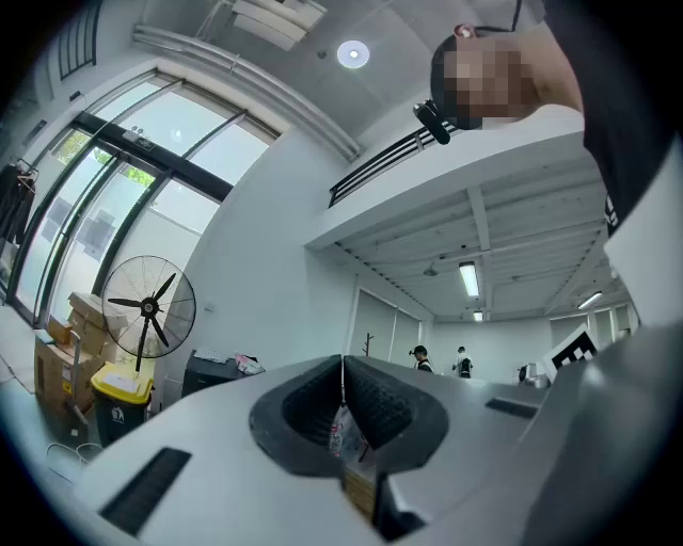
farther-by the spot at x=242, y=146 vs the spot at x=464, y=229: 1.7 ft.
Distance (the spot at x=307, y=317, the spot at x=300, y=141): 13.5 ft.
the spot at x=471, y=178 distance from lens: 3.8 ft.
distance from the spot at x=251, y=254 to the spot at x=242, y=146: 8.9 ft.
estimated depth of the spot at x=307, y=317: 9.3 ft.
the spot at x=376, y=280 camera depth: 14.2 ft.
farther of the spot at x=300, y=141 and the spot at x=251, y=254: The spot at x=300, y=141.
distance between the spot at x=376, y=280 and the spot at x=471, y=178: 11.0 ft.
